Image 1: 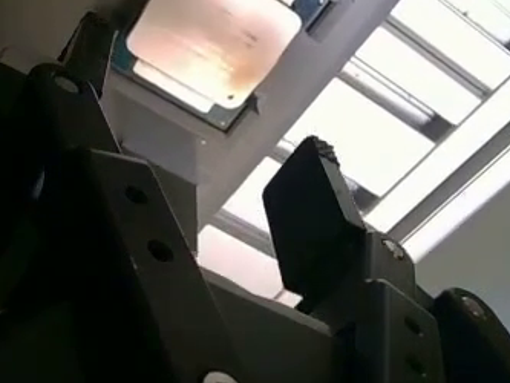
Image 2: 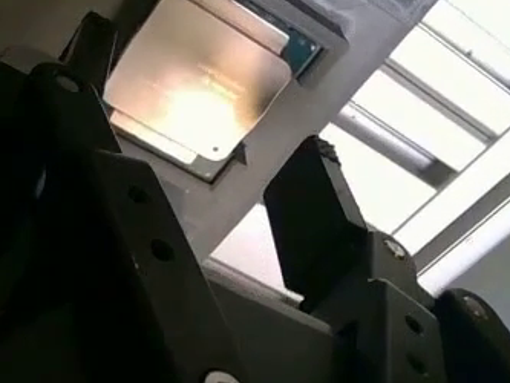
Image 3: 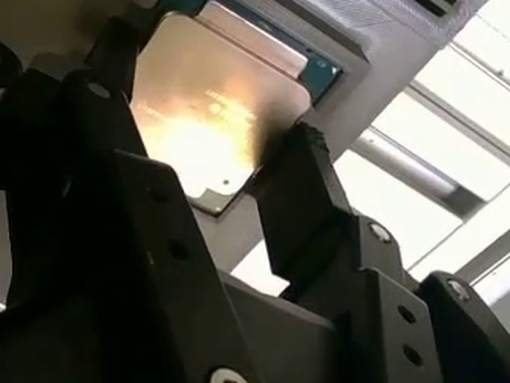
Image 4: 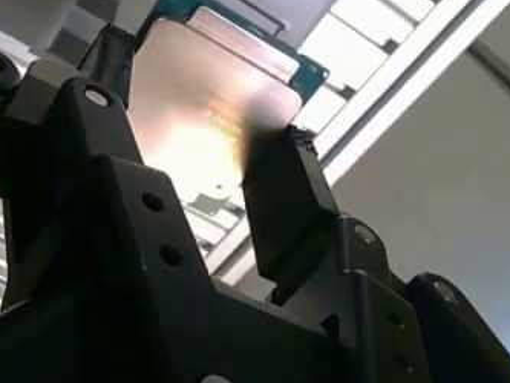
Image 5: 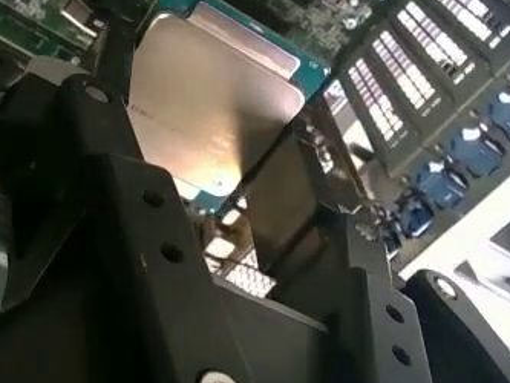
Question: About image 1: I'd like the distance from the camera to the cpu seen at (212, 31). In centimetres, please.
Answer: 17.4 centimetres, roughly.

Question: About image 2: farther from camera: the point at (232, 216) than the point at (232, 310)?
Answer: yes

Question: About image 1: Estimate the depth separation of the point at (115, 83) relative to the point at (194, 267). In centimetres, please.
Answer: Estimated 10.7 centimetres.

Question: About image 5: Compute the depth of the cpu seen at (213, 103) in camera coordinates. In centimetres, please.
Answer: About 14.6 centimetres.

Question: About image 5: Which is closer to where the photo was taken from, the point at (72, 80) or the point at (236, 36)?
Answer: That would be the point at (72, 80).

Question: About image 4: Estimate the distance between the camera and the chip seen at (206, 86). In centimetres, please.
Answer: Somewhere near 14.0 centimetres.

